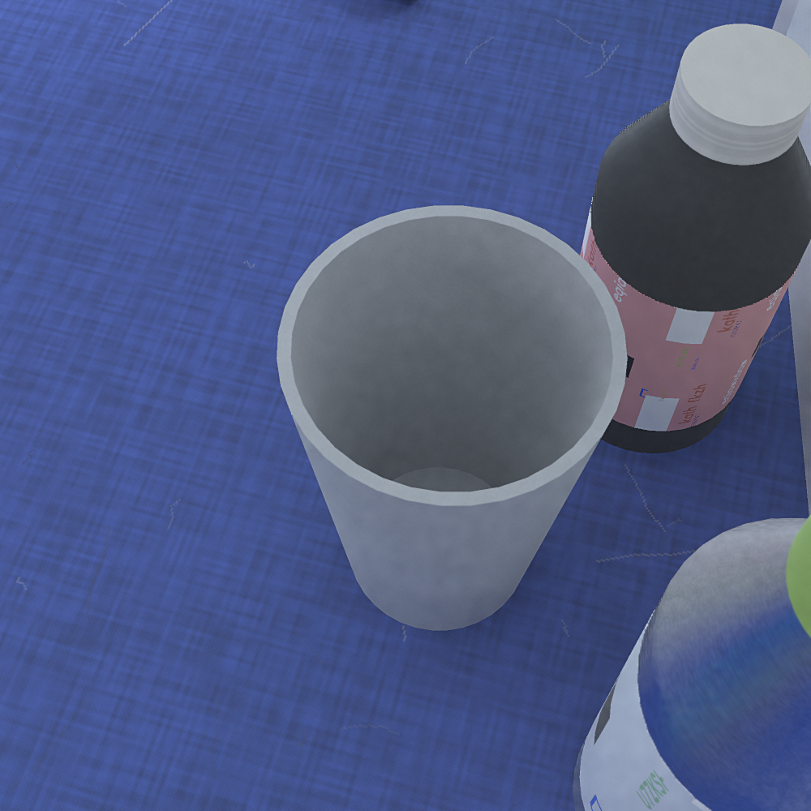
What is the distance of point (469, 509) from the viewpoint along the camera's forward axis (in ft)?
0.82

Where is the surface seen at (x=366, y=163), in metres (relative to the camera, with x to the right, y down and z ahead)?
(-0.013, -0.084, 0.432)

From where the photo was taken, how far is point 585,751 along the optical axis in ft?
1.03

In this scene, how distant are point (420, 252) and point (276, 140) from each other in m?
0.16

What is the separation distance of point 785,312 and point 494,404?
123 mm

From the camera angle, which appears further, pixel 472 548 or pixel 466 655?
pixel 466 655

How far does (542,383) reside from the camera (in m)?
0.31

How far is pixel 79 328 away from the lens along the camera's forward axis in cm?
39.9

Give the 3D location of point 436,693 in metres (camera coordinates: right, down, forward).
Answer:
(0.009, 0.080, 0.343)

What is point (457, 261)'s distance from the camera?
0.29 metres

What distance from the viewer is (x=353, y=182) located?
42.8 cm

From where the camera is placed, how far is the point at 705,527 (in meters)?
0.37

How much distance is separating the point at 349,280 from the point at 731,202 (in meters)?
0.09

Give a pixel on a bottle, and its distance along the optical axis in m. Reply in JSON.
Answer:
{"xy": [702, 230], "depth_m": 0.291}

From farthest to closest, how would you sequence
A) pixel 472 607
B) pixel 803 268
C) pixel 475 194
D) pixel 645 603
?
pixel 475 194 → pixel 803 268 → pixel 645 603 → pixel 472 607

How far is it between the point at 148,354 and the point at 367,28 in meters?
0.16

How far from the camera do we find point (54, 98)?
0.45 m

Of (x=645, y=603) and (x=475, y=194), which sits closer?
(x=645, y=603)
